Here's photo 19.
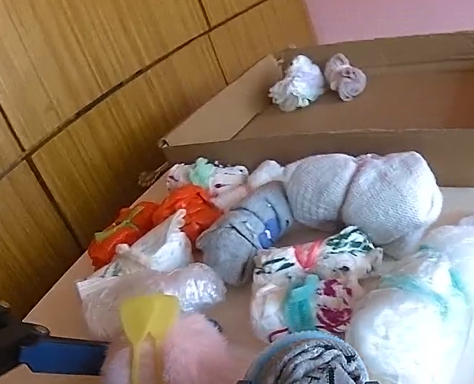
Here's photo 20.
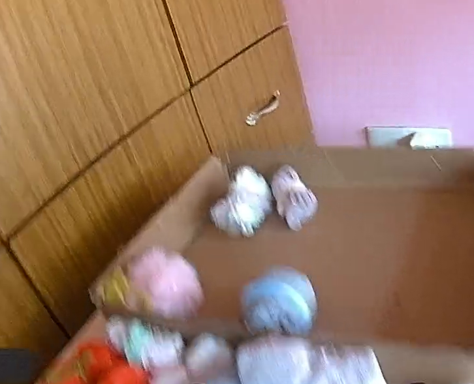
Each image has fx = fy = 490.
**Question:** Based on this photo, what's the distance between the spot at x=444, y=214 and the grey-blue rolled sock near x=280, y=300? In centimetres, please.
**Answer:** 14.8 cm

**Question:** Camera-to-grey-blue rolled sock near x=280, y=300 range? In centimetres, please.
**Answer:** 28.7 cm

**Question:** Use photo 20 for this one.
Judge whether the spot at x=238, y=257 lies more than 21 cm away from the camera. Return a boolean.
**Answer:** True

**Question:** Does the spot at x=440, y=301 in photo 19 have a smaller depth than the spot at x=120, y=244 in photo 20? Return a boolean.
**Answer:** True

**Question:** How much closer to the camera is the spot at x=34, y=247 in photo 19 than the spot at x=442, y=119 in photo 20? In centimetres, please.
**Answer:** 34.8 cm

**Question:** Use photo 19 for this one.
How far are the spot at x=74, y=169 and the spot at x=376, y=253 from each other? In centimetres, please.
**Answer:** 35.2 cm

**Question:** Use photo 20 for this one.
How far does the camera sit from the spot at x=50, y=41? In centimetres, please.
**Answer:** 46.9 cm

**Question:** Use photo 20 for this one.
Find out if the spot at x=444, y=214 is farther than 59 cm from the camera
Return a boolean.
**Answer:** False

